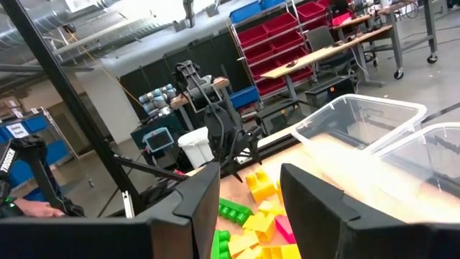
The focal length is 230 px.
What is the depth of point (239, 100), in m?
3.806
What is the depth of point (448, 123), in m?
0.372
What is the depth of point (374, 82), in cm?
370.7
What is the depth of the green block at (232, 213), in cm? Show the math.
Physical size ≈ 4.4 cm
Opposite edges: (230, 220), (237, 203)
Apparent size = √((237 - 230)² + (220 - 203)²) = 18 px
Distance from the camera = focal length × physical size / apparent size = 230 × 4.4 / 18 = 56.2 cm
